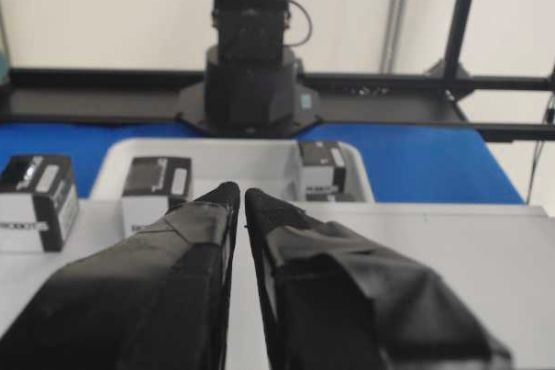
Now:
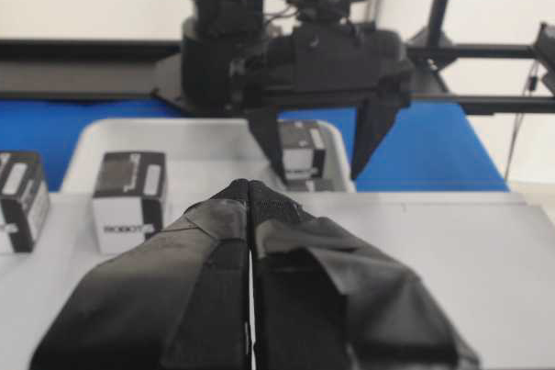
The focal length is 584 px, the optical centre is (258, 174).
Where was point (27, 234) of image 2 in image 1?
[57, 233]
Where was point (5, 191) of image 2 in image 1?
[38, 189]
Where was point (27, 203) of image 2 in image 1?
[58, 202]
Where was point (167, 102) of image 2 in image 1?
[190, 125]
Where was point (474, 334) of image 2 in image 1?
[499, 335]
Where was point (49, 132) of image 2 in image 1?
[77, 151]
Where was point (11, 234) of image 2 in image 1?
[42, 232]
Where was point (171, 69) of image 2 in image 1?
[194, 96]
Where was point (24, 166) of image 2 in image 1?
[56, 168]
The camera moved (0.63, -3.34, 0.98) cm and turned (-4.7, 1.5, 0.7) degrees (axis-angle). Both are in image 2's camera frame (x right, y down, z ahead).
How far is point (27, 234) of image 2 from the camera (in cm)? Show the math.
In image 1: (57, 233)
Lens distortion: small
Corrected for the turn = (57, 233) rotated by (4.7, -1.5, -0.7) degrees = (41, 188)
Disparity in y = 188 - 234 = -46 px
Pixels from centre = 188 - 174 = 14 px
Depth = (focal length · move down - pixels from centre · move ahead) / disparity = (584 · (-3.34) - 14 · 0.98) / (-46) = (-1950.56 - 13.72) / (-46) = -1964.28 / (-46) = 42.7 cm
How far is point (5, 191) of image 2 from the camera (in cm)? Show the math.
In image 1: (38, 189)
Lens distortion: small
Corrected for the turn = (38, 189) rotated by (4.7, -1.5, -0.7) degrees = (20, 144)
Disparity in y = 144 - 191 = -47 px
Pixels from centre = 144 - 174 = -30 px
Depth = (focal length · move down - pixels from centre · move ahead) / disparity = (584 · (-3.34) - (-30) · 0.98) / (-47) = (-1950.56 - (-29.4)) / (-47) = -1921.16 / (-47) = 40.9 cm
